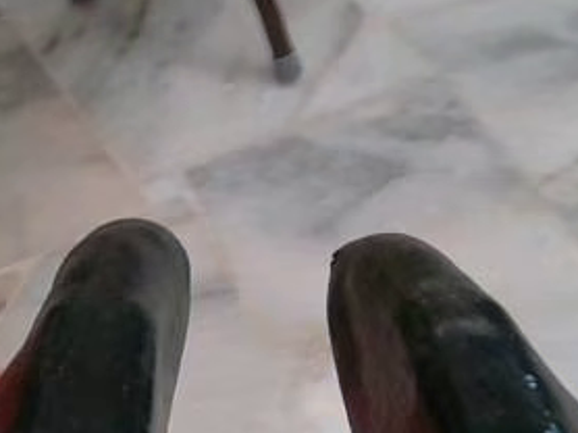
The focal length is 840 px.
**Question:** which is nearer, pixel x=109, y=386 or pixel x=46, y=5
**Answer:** pixel x=109, y=386

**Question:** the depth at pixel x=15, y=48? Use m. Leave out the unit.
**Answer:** 0.890

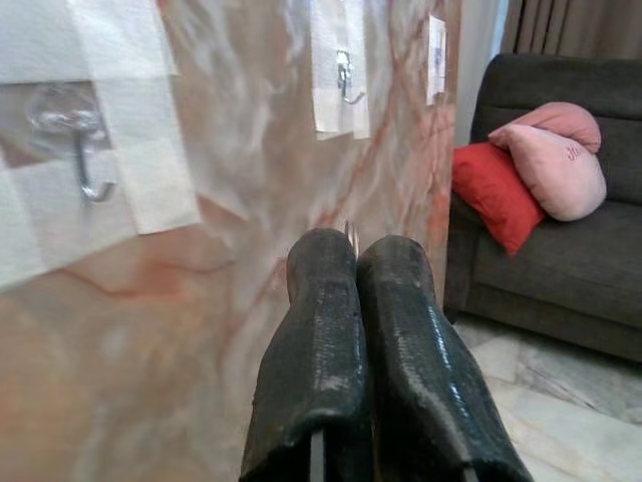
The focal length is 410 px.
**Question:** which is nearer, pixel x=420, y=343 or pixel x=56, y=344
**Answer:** pixel x=420, y=343

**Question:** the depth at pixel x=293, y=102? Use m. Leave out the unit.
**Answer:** 0.247

